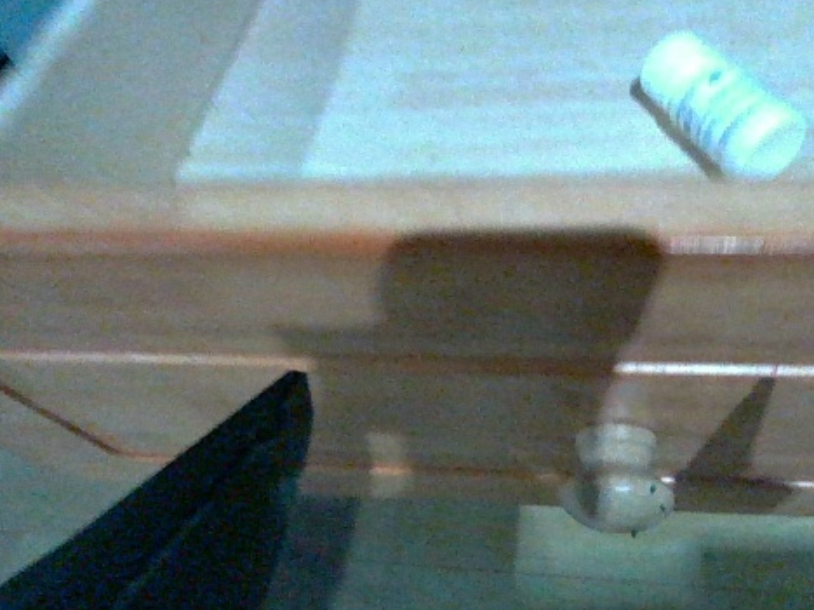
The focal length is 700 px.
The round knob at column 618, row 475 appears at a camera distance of 5.8 in.
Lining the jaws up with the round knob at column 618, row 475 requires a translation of 0.5 in right and 1.8 in down.
